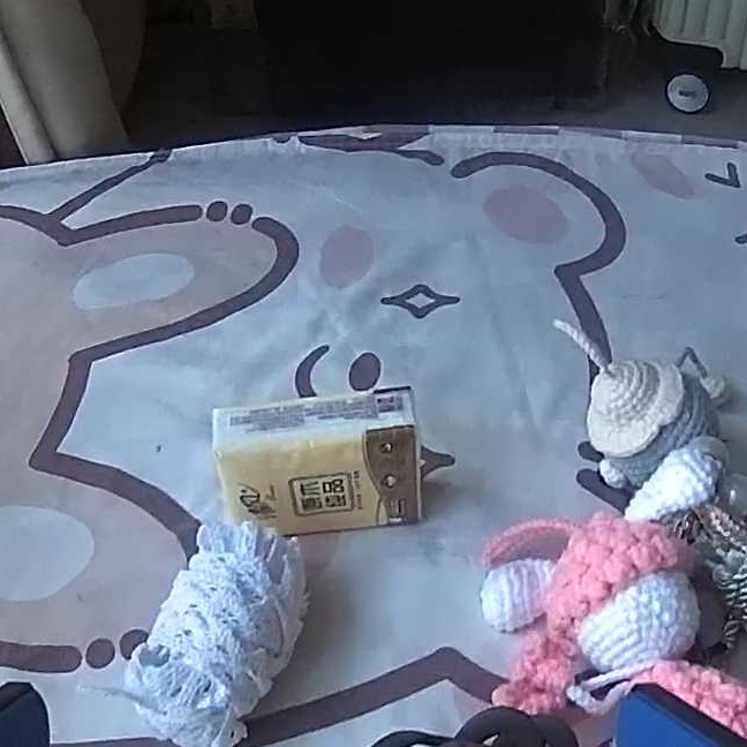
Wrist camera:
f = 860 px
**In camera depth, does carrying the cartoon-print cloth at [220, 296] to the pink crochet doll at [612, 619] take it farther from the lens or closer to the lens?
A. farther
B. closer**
B

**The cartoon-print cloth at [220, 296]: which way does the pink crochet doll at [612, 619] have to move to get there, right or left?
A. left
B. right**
A

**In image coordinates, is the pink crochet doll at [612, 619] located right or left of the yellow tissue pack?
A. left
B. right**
B

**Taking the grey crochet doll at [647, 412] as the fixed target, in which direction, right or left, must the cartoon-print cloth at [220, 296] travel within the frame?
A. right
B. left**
A

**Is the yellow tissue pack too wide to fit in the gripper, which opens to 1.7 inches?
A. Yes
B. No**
A

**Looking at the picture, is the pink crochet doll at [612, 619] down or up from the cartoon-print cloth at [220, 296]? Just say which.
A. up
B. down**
B

